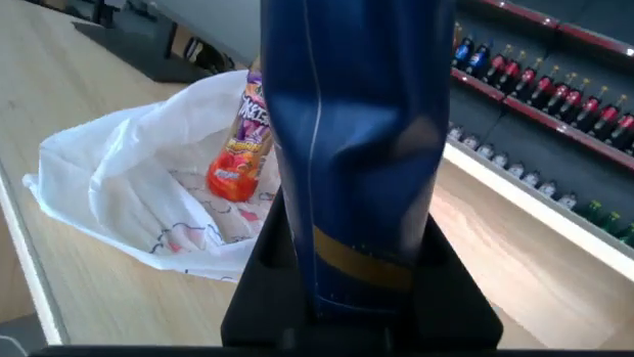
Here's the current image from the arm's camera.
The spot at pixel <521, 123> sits 152 centimetres from the camera.
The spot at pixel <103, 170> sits 31 centimetres from the camera.
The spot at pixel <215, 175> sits 41 centimetres from the camera.
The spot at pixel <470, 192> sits 52 centimetres from the camera.
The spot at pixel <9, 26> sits 58 centimetres from the camera.
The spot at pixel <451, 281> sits 7 centimetres from the camera.
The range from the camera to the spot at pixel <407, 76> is 5 centimetres.
